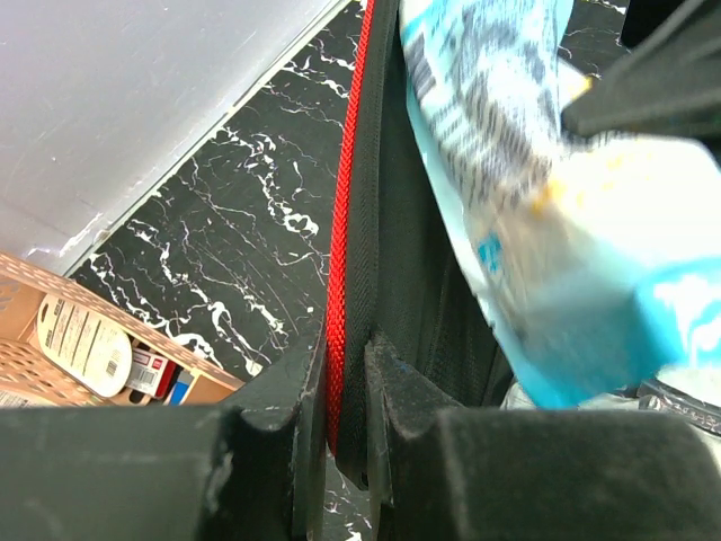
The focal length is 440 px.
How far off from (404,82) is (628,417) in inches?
5.81

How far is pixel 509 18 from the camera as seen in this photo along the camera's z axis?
0.416 feet

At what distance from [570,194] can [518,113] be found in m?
0.030

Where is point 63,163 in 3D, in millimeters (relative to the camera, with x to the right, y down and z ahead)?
(-310, -117, 468)

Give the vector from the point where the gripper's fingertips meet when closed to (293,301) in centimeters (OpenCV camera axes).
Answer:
(-5.8, 1.0, 30.4)

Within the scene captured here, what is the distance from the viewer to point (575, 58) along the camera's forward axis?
1.601 feet

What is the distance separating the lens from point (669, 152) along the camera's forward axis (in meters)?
0.088

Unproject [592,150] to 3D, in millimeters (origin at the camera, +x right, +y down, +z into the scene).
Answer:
(52, -27, 95)

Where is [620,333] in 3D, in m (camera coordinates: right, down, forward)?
(0.054, 0.012, 0.088)

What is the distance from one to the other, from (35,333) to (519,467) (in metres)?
0.584

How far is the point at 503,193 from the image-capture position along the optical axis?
11.2 cm

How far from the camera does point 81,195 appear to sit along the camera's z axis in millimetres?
504

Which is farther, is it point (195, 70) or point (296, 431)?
point (195, 70)

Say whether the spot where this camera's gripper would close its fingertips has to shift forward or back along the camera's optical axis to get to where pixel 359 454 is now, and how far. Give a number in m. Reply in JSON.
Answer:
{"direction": "back", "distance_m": 0.032}

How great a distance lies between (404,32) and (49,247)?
519 mm

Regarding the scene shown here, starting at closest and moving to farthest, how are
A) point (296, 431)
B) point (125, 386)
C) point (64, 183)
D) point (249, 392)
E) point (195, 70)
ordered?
point (296, 431) → point (249, 392) → point (125, 386) → point (64, 183) → point (195, 70)

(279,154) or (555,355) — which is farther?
(279,154)

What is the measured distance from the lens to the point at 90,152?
48.2 centimetres

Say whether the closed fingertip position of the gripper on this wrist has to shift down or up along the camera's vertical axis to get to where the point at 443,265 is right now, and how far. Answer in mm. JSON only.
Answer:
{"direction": "up", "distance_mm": 22}

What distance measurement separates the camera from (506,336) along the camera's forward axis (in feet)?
0.441

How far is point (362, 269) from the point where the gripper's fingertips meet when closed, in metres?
0.032

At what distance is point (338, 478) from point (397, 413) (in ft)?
1.160

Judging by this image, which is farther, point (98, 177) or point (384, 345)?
point (98, 177)

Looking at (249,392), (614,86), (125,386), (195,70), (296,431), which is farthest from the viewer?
(195,70)

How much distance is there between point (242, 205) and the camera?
1.656ft

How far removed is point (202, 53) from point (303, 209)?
222 mm

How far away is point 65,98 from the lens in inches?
17.02
